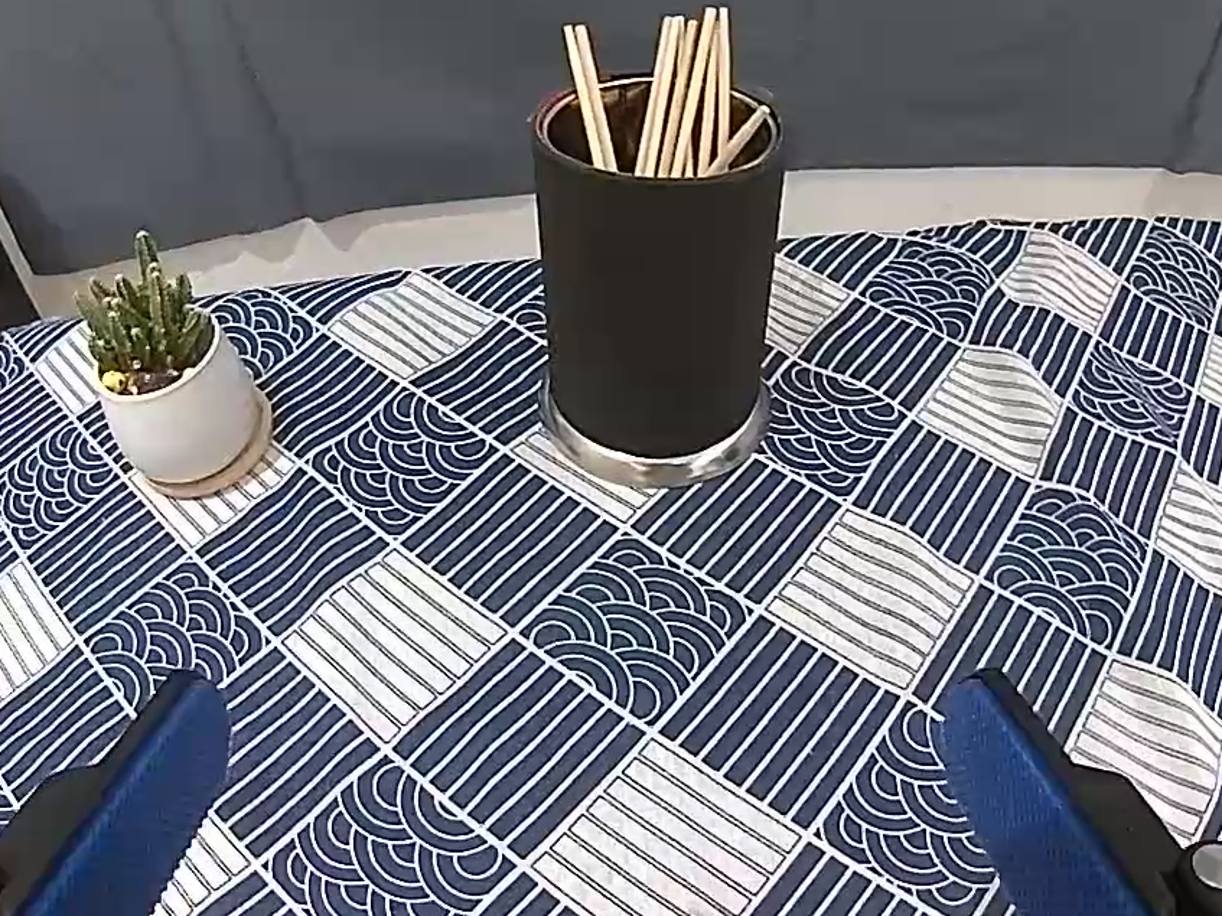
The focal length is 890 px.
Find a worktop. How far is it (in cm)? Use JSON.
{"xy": [1091, 530], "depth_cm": 38.2}
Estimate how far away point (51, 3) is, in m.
0.443
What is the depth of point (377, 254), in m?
0.615
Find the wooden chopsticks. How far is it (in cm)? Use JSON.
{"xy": [680, 97], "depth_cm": 37.5}
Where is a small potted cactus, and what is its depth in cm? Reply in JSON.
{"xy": [168, 378], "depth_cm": 39.8}
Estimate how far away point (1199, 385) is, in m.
0.452
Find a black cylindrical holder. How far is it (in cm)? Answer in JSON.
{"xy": [658, 313], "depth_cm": 36.2}
